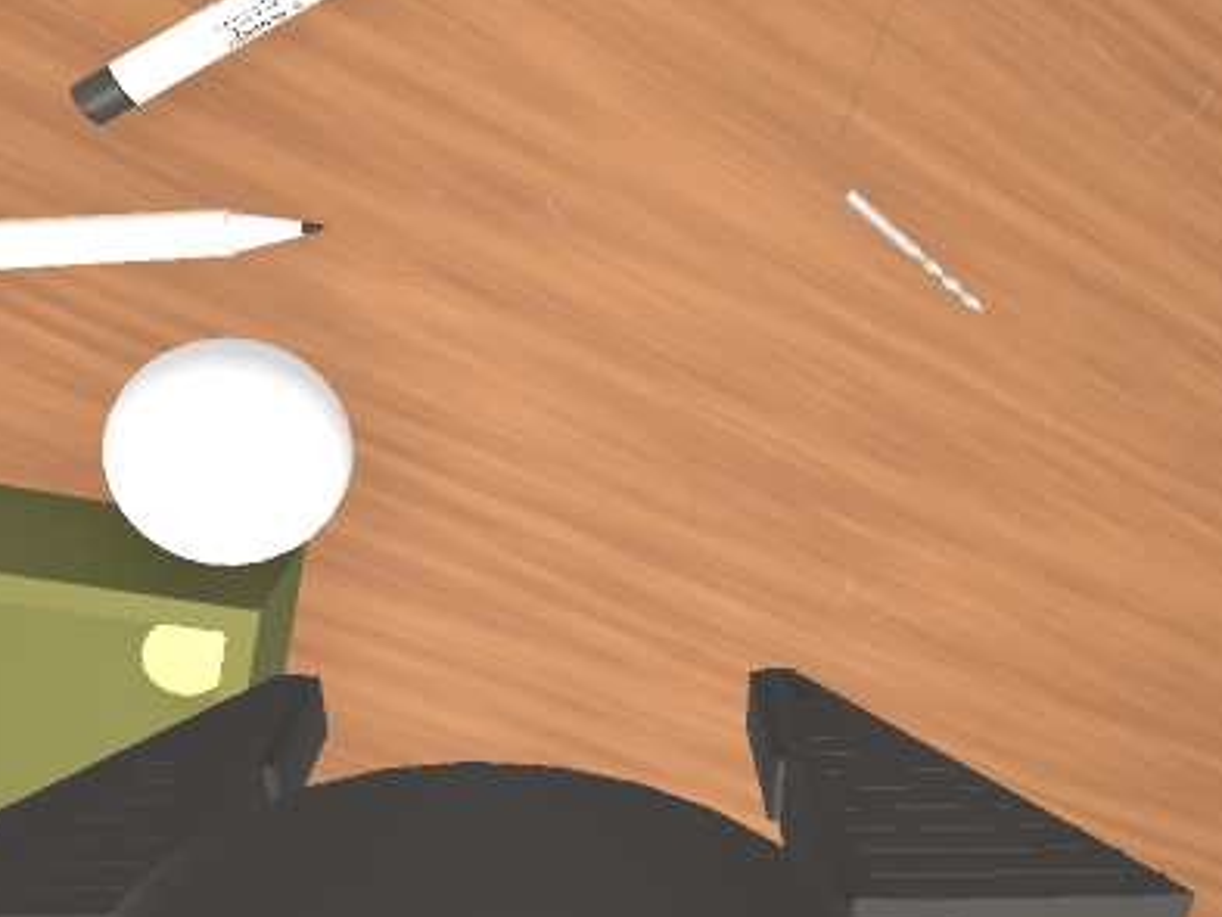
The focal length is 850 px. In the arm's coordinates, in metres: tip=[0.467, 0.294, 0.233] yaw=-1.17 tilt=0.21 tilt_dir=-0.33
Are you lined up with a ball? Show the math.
Ball: at (228, 452)
Spot straight below the gripper: (506, 472)
Offset right in the picture ≈ -0.065 m
Offset up in the picture ≈ 0.022 m
Picture right, in the arm's axes = (cos(yaw), sin(yaw)) = (cos(-1.17), sin(-1.17)) = (0.390, -0.921)
Picture up, in the arm's axes = (-sin(yaw), cos(yaw)) = (0.921, 0.390)
Move = offset right × picture right + offset up × picture up = -0.065 × (0.390, -0.921) + 0.022 × (0.921, 0.390) = (-0.005, 0.068) m
Target = tip + move = (0.467, 0.294) + (-0.005, 0.068) = (0.462, 0.362) m
Distance to move = √((-0.005)² + 0.068²) = 0.068 m
Lined up (within 0.02 m)? 0.068 ≥ 0.02, so no
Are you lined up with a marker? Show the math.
Marker: at (57, 240)
Spot straight below the gripper: (506, 472)
Offset right in the picture ≈ -0.115 m
Offset up in the picture ≈ 0.070 m
Picture right, in the arm's axes = (cos(yaw), sin(yaw)) = (cos(-1.17), sin(-1.17)) = (0.390, -0.921)
Picture up, in the arm's axes = (-sin(yaw), cos(yaw)) = (0.921, 0.390)
Move = offset right × picture right + offset up × picture up = -0.115 × (0.390, -0.921) + 0.070 × (0.921, 0.390) = (0.020, 0.133) m
Target = tip + move = (0.467, 0.294) + (0.020, 0.133) = (0.487, 0.427) m
Distance to move = √(0.020² + 0.133²) = 0.134 m
Lined up (within 0.02 m)? 0.134 ≥ 0.02, so no
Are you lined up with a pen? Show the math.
Pen: at (265, 1)
Spot straight below the gripper: (506, 472)
Offset right in the picture ≈ -0.058 m
Offset up in the picture ≈ 0.131 m
Picture right, in the arm's axes = (cos(yaw), sin(yaw)) = (cos(-1.17), sin(-1.17)) = (0.390, -0.921)
Picture up, in the arm's axes = (-sin(yaw), cos(yaw)) = (0.921, 0.390)
Move = offset right × picture right + offset up × picture up = -0.058 × (0.390, -0.921) + 0.131 × (0.921, 0.390) = (0.098, 0.105) m
Target = tip + move = (0.467, 0.294) + (0.098, 0.105) = (0.565, 0.399) m
Distance to move = √(0.098² + 0.105²) = 0.144 m
Lined up (within 0.02 m)? 0.144 ≥ 0.02, so no
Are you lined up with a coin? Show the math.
Coin: at (185, 657)
Spot straight below the gripper: (506, 472)
Offset right in the picture ≈ -0.099 m
Offset up in the picture ≈ -0.052 m
Picture right, in the arm's axes = (cos(yaw), sin(yaw)) = (cos(-1.17), sin(-1.17)) = (0.390, -0.921)
Picture up, in the arm's axes = (-sin(yaw), cos(yaw)) = (0.921, 0.390)
Move = offset right × picture right + offset up × picture up = -0.099 × (0.390, -0.921) + (-0.052) × (0.921, 0.390) = (-0.087, 0.071) m
Target = tip + move = (0.467, 0.294) + (-0.087, 0.071) = (0.380, 0.365) m
Distance to move = √((-0.087)² + 0.071²) = 0.112 m
Lined up (within 0.02 m)? 0.112 ≥ 0.02, so no
